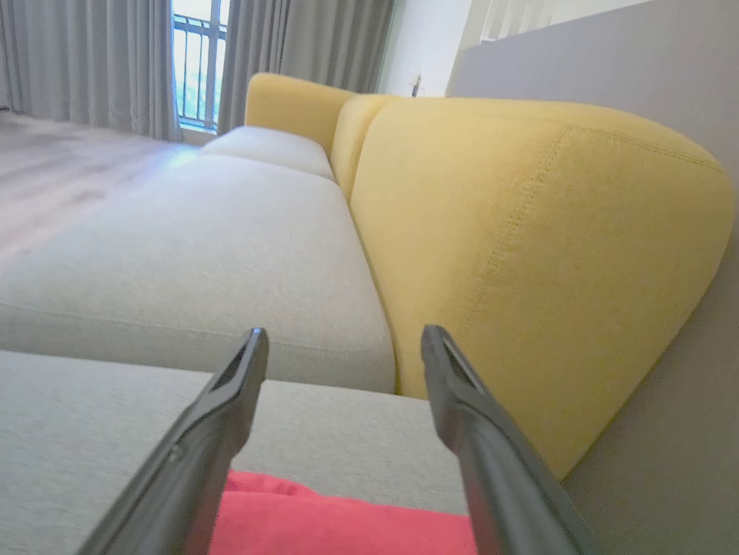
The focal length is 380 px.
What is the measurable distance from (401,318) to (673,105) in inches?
20.23

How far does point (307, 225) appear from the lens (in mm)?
842

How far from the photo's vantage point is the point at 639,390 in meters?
0.542

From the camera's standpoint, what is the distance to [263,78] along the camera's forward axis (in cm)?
247.2

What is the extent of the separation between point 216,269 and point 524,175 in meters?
0.417

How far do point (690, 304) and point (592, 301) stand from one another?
132 millimetres

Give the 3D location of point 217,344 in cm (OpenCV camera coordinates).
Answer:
(-19.0, 8.3, 45.5)

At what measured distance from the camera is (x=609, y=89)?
73.8cm

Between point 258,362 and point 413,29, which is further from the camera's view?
point 413,29

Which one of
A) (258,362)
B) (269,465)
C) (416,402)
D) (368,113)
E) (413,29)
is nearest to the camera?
(258,362)

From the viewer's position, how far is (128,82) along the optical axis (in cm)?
304.4

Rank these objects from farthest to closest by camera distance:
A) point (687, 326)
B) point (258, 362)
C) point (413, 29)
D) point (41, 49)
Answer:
point (41, 49)
point (413, 29)
point (687, 326)
point (258, 362)

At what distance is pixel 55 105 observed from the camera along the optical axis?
2.980m

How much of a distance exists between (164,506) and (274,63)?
3.624 m

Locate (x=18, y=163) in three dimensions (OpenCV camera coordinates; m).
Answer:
(-1.835, -0.607, 1.840)

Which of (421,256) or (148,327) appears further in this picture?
(421,256)

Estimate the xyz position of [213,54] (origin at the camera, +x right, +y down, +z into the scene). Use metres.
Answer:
(-1.312, -1.875, 3.208)

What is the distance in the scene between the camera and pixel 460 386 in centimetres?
8.2

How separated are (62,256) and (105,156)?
2.361 metres

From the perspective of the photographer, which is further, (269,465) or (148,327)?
(148,327)

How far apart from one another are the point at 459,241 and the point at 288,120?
7.655 feet

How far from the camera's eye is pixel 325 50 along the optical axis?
3.159 m

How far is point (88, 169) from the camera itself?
1991 millimetres
